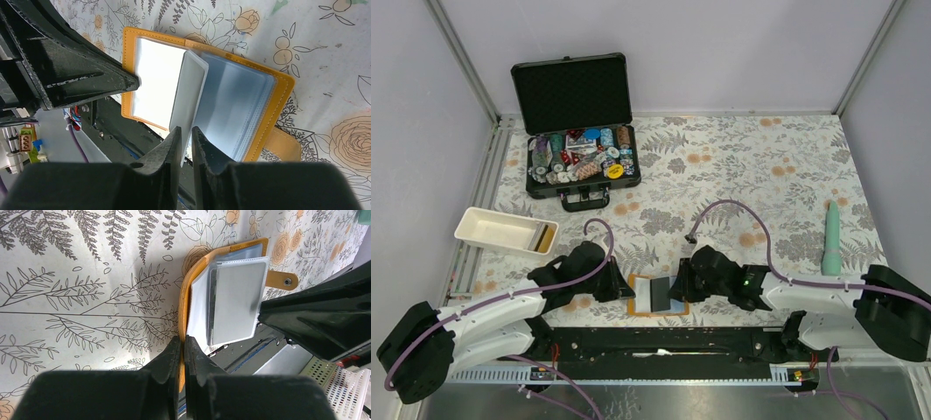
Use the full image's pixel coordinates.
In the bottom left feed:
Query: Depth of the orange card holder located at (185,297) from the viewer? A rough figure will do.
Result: about 134 mm
